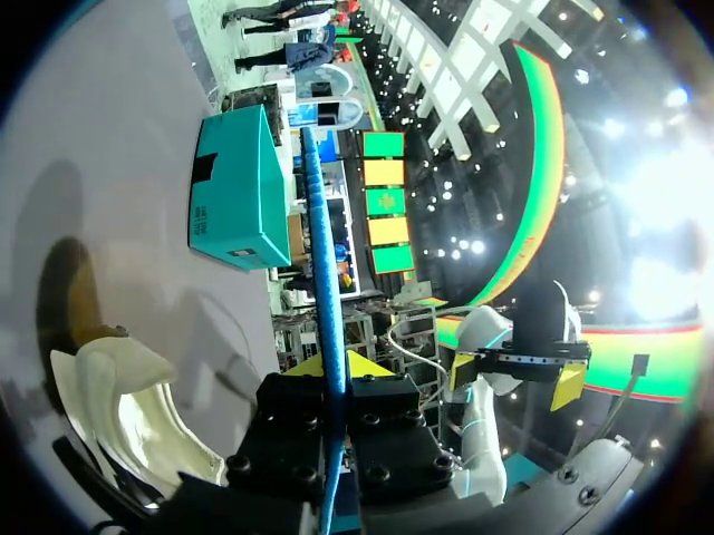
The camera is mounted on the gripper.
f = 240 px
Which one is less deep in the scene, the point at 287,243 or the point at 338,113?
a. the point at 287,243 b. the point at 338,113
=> a
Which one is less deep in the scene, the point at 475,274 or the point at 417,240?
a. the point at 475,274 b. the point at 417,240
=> a
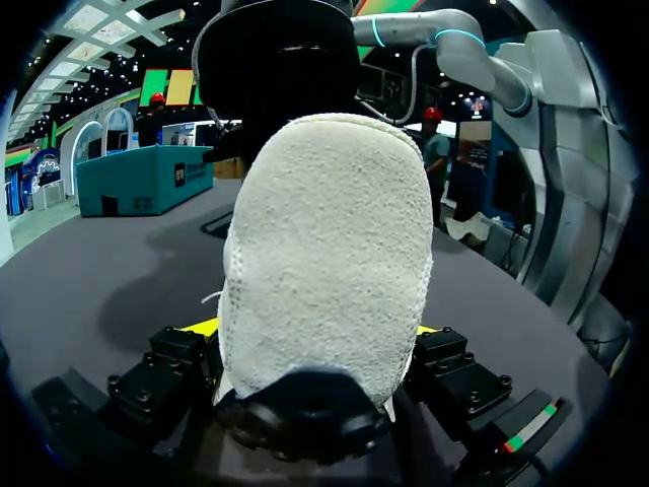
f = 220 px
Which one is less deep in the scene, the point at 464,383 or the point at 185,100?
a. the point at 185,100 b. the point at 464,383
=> b
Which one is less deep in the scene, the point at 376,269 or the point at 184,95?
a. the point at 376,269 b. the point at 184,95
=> a
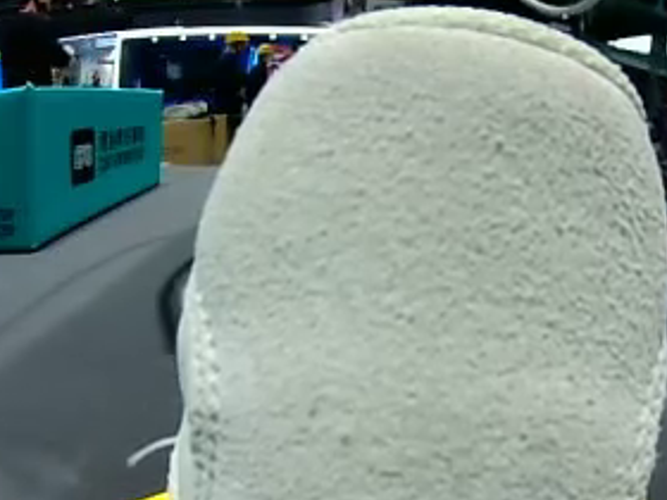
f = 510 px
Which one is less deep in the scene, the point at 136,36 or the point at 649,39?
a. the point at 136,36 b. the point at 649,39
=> b
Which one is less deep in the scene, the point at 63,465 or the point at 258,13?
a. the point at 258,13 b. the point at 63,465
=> b
